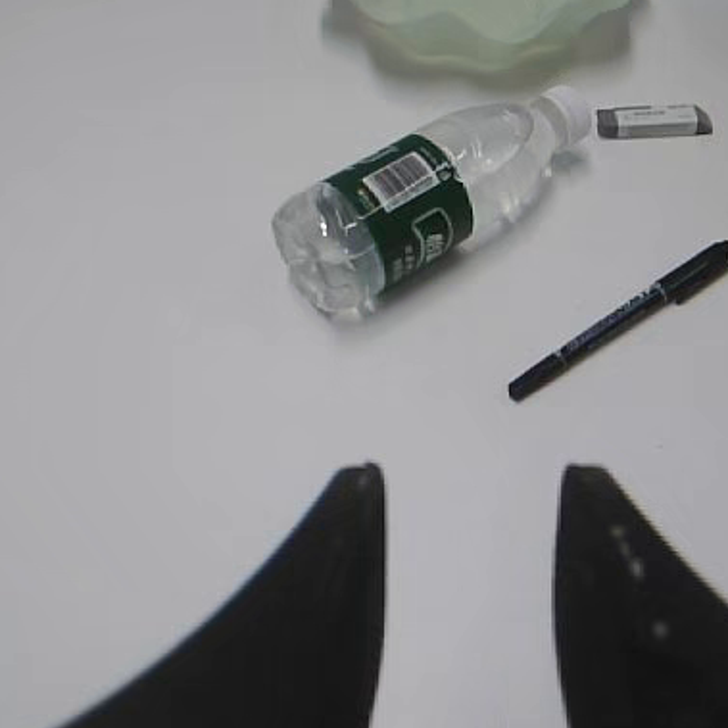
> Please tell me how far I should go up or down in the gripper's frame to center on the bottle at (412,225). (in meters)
0.053 meters down
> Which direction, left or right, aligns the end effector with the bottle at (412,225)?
left
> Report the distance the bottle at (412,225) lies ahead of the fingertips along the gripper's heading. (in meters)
0.302 meters
